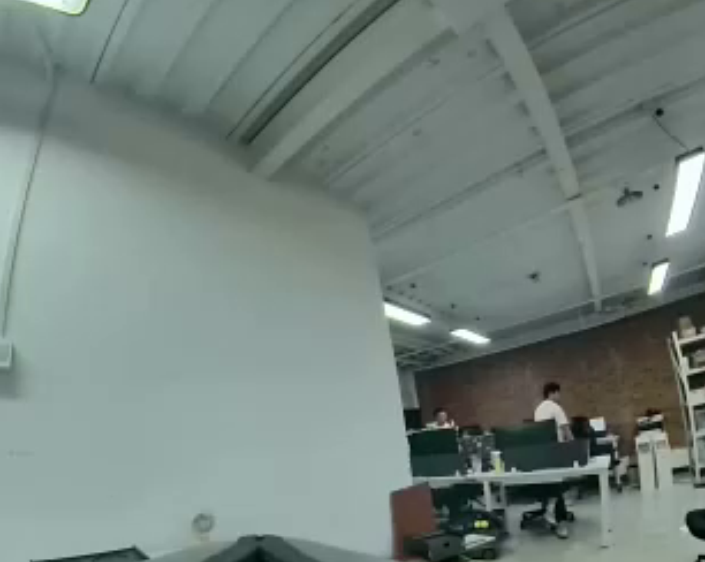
camera to the spot at pixel (570, 229) distance pls
Answer: Looking through the camera, the spot at pixel (570, 229) is about 3427 mm away.
What's the range from the camera to the spot at pixel (114, 390)?
Answer: The spot at pixel (114, 390) appears at a camera distance of 852 mm.
how far the spot at pixel (199, 348) from the spot at pixel (74, 316)
Answer: The 3D distance between the spot at pixel (199, 348) and the spot at pixel (74, 316) comes to 452 mm.
Is the spot at pixel (360, 514) in front of the spot at pixel (33, 491), as seen from the camera?
Answer: no
